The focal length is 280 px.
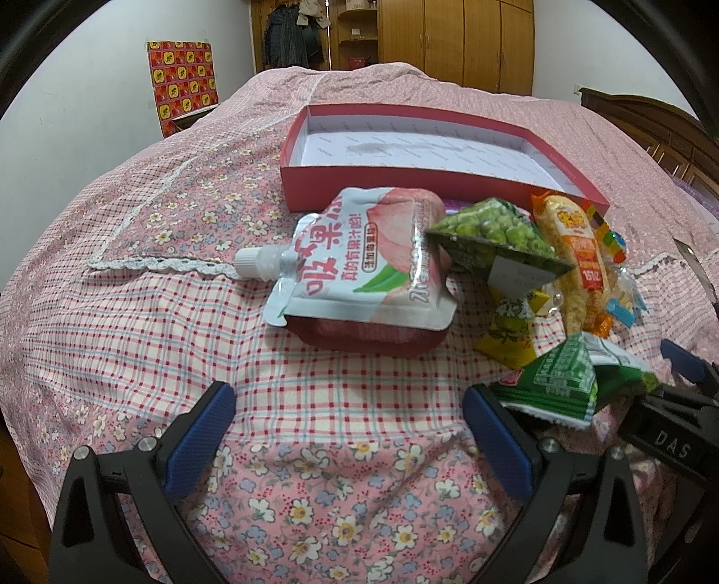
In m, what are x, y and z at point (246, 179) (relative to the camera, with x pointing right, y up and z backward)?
(-0.071, 0.089, -0.167)

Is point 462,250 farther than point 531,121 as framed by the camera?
No

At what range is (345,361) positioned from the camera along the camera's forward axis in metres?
0.085

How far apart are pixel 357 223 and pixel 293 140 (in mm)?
117

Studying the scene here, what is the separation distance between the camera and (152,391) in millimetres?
72

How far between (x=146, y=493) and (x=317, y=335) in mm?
66

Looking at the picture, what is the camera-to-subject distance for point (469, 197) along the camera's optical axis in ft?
0.426

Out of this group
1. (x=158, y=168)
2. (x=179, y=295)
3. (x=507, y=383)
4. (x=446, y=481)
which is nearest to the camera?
(x=446, y=481)

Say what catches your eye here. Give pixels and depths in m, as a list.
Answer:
- peach juice pouch (364, 265): 0.077 m
- bed (135, 315): 0.088 m
- green pea bag (494, 238): 0.072 m
- red box (359, 177): 0.122 m

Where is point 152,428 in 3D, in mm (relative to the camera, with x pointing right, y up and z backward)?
(-62, -39, -65)

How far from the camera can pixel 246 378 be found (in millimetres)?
83

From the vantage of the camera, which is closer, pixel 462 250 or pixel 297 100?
pixel 462 250

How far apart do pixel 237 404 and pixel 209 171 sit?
0.185 m

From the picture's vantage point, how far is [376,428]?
7.0 centimetres

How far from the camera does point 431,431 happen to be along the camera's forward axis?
0.069 m

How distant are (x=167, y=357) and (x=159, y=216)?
0.353ft

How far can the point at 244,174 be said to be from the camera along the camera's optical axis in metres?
0.174

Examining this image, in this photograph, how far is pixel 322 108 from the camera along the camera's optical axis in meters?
0.220
